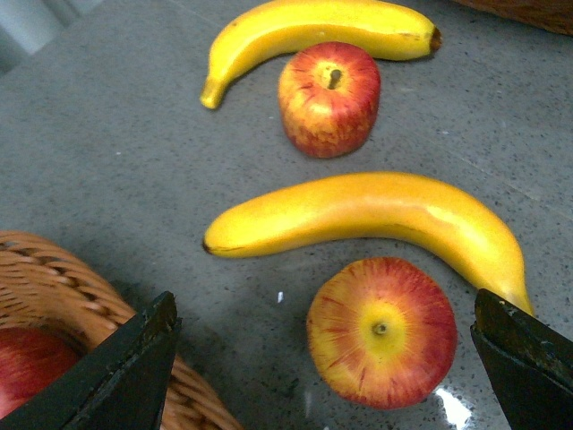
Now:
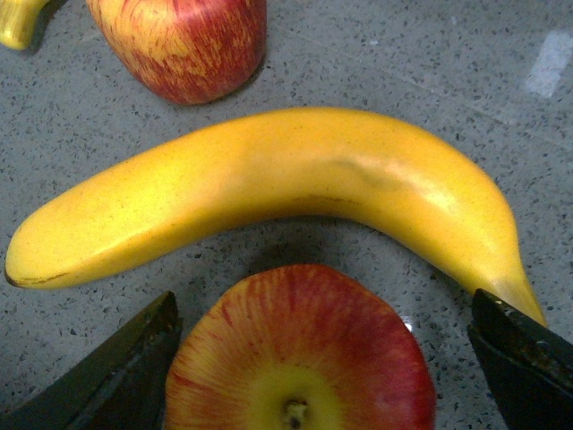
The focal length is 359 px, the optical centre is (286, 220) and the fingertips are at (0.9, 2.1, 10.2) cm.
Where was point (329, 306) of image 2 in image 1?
[406, 275]
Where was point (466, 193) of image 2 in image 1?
[493, 237]
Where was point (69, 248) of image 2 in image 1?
[250, 232]
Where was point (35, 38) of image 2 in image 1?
[220, 102]
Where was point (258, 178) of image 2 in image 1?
[366, 209]
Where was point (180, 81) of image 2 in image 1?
[320, 145]
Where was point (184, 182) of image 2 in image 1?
[322, 205]
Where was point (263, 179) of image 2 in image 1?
[369, 210]
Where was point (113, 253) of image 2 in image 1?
[274, 239]
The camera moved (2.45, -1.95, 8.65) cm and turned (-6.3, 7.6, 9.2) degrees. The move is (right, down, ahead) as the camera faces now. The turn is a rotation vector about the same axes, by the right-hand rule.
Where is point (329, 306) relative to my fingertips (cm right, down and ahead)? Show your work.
Match in image 1: (406, 275)
Lens distortion: small
Without the rotation = (406, 275) rotated by (6.3, -7.6, -9.2) degrees = (358, 219)
Parallax in y = 219 − 306 = -87 px
Pixels from centre = 219 − 220 = -1 px
Depth = (focal length × move down − pixels from centre × move ahead) ÷ parallax = (359 × (-1.95) − (-1) × 8.65) ÷ (-87) = (-700.05 − (-8.65)) ÷ (-87) = -691.4 ÷ (-87) = 7.9 cm
Right of the camera = (x − centre x) × depth ÷ focal length = (329 − 286) × 7.9 ÷ 359 = 0.9 cm
Down from the camera = (y − centre y) × depth ÷ focal length = (306 − 220) × 7.9 ÷ 359 = 1.9 cm
From the fingertips = (right, down, depth) − fingertips = (0.9, 1.9, 7.9) − (0.9, 2.1, 10.2) = (0.0, -0.2, -2.3) cm
Between the fingers? maybe
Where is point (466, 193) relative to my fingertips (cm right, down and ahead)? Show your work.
Match in image 1: (493, 237)
Lens distortion: small
Without the rotation = (493, 237) rotated by (6.3, -7.6, -9.2) degrees = (432, 170)
Parallax in x = 432 − 466 = -34 px
Pixels from centre = 432 − 286 = 146 px
Depth = (focal length × move right − pixels from centre × move ahead) ÷ parallax = (359 × 2.45 − 146 × 8.65) ÷ (-34) = (879.55 − 1262.9) ÷ (-34) = -383.35 ÷ (-34) = 11.3 cm
Right of the camera = (x − centre x) × depth ÷ focal length = (466 − 286) × 11.3 ÷ 359 = 5.7 cm
Down from the camera = (y − centre y) × depth ÷ focal length = (193 − 220) × 11.3 ÷ 359 = -0.8 cm
From the fingertips = (right, down, depth) − fingertips = (5.7, -0.8, 11.3) − (0.9, 2.1, 10.2) = (4.8, -2.9, 1.1) cm
Between the fingers? no
